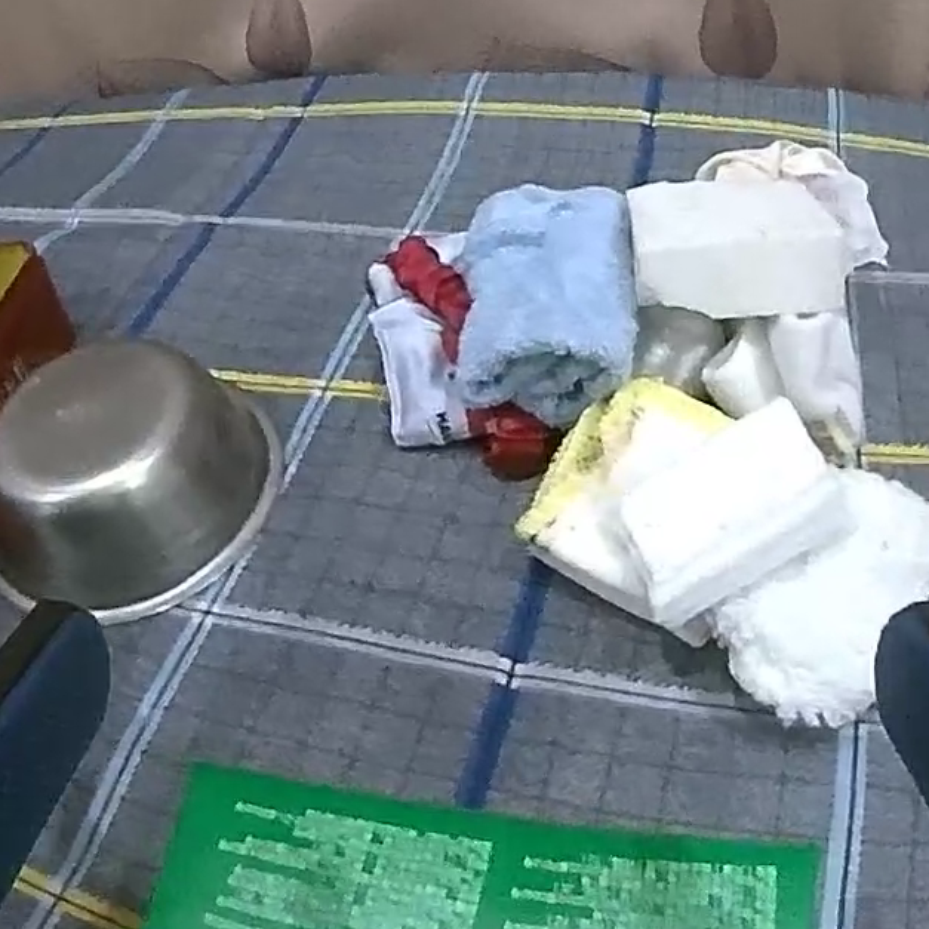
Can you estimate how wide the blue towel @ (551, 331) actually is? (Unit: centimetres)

5.8 centimetres

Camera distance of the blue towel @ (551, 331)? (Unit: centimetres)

28.9 centimetres

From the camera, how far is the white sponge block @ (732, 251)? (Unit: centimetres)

28.5 centimetres

